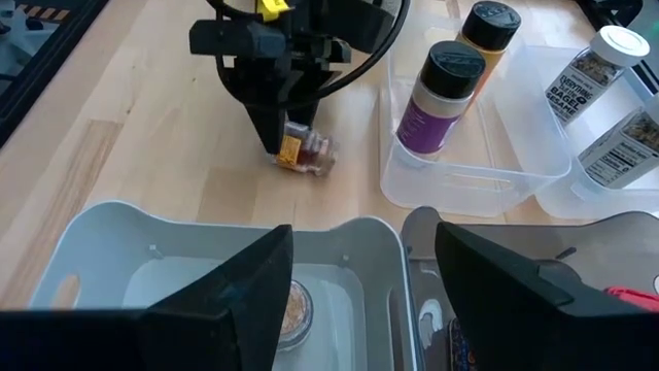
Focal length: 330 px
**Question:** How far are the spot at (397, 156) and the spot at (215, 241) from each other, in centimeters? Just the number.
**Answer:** 15.9

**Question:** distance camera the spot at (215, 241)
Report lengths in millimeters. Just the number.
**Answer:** 249

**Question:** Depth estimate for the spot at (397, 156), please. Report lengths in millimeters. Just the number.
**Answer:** 277

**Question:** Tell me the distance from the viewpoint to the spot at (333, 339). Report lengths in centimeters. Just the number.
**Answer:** 24.8

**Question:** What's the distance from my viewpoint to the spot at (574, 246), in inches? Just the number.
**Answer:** 11.0

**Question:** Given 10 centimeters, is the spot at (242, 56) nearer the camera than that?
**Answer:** No.

